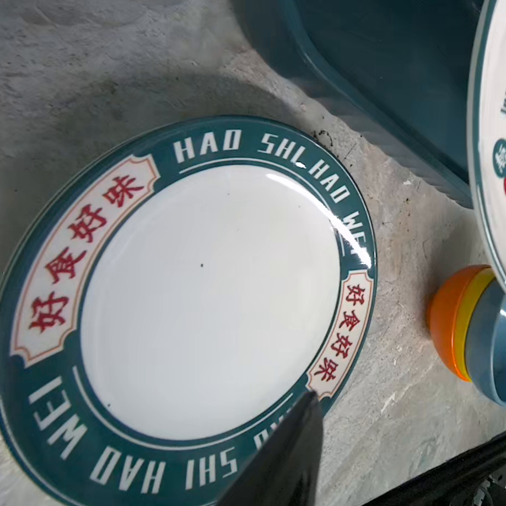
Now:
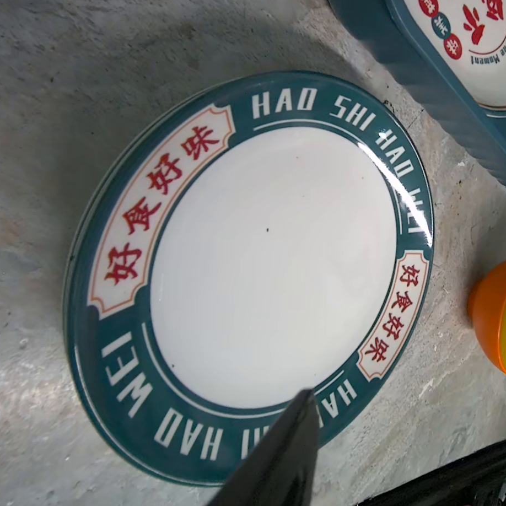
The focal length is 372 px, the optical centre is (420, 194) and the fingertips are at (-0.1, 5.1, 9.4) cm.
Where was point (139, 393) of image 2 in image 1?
[72, 435]
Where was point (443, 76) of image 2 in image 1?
[363, 108]
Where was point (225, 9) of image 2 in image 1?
[148, 62]
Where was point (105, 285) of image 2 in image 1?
[29, 334]
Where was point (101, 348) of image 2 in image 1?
[28, 395]
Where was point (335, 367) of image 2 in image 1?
[283, 391]
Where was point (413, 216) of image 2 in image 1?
[348, 239]
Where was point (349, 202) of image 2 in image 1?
[286, 231]
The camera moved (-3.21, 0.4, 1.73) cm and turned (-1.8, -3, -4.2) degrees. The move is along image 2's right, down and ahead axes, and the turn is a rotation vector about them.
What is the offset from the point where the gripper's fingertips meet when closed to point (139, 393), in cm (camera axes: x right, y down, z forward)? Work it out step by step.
Same point in image 1: (72, 435)
Lens distortion: small
Without the rotation = (72, 435) rotated by (1.8, 3, 4.2) degrees = (98, 385)
Disparity in x = 98 - 139 = -41 px
Pixels from centre = 98 - 420 = -322 px
Depth = (focal length * move right - pixels from centre * move ahead) / disparity = (372 * (-3.21) - (-322) * 1.73) / (-41) = (-1194.12 - (-557.06)) / (-41) = -637.06 / (-41) = 15.5 cm
Right of the camera: about -11.8 cm
Down from the camera: about 7.8 cm
From the fingertips = (right, down, depth) - fingertips = (-11.8, 7.8, 15.5) - (-0.1, 5.1, 9.4) = (-11.7, 2.7, 6.1) cm
Between the fingers? no
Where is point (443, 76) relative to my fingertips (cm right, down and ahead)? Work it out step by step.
Same point in image 1: (363, 108)
Lens distortion: small
Without the rotation = (363, 108) rotated by (1.8, 3, 4.2) degrees = (389, 93)
Disparity in x = 389 - 443 = -54 px
Pixels from centre = 389 - 420 = -31 px
Depth = (focal length * move right - pixels from centre * move ahead) / disparity = (372 * (-3.21) - (-31) * 1.73) / (-54) = (-1194.12 - (-53.63)) / (-54) = -1140.49 / (-54) = 21.1 cm
Right of the camera: about 1.3 cm
Down from the camera: about -6.3 cm
From the fingertips = (right, down, depth) - fingertips = (1.3, -6.3, 21.1) - (-0.1, 5.1, 9.4) = (1.4, -11.4, 11.7) cm
Between the fingers? no
